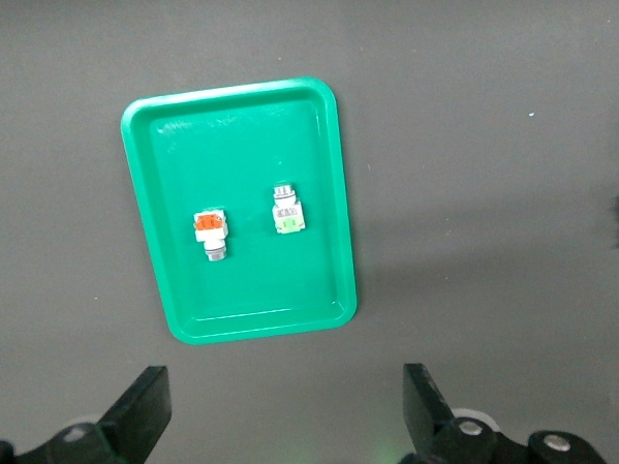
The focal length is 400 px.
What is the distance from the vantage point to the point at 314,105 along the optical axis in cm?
50.5

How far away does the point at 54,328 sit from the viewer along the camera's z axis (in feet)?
1.90

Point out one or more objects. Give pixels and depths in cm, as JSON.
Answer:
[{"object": "tray", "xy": [249, 282], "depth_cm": 56.8}]

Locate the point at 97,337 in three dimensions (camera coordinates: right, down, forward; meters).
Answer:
(-0.312, 0.155, 0.585)

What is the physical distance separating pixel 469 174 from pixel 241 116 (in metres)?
0.31

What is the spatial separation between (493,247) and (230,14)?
461 mm

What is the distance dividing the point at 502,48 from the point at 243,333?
1.650 feet

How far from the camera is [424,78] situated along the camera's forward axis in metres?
0.51

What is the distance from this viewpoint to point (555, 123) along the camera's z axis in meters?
0.52

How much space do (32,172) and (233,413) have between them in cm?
44.8

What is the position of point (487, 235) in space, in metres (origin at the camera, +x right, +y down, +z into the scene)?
(0.250, 0.005, 0.558)

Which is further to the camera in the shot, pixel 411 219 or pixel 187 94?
pixel 411 219

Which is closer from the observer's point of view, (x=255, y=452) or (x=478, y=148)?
(x=478, y=148)

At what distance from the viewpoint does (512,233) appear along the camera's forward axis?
0.56 metres

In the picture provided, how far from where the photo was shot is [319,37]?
0.49 meters

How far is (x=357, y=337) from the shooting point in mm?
593

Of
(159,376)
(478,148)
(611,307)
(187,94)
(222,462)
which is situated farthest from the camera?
(222,462)

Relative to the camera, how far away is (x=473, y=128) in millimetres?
522
